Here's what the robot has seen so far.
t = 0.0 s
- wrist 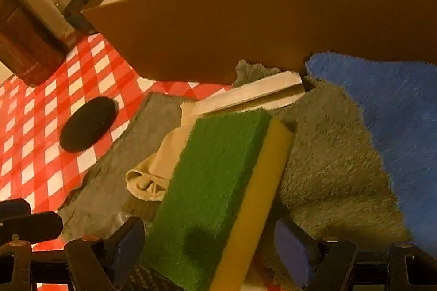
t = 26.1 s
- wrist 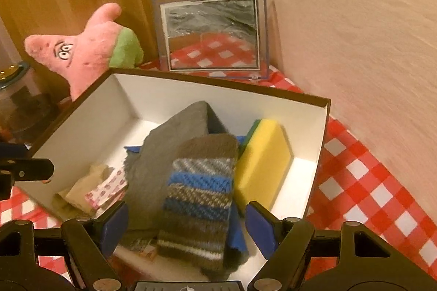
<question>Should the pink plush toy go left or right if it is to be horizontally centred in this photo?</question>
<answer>right</answer>
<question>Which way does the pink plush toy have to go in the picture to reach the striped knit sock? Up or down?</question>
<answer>down</answer>
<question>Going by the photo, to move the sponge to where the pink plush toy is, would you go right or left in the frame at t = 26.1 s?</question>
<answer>left</answer>
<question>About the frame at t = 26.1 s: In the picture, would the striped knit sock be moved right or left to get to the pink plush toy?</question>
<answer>left</answer>
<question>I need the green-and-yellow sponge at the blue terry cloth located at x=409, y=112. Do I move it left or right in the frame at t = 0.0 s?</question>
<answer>right</answer>
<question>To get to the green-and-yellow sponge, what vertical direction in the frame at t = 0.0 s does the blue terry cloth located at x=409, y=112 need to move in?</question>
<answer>down</answer>
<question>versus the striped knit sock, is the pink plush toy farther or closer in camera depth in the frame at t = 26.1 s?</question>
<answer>farther</answer>
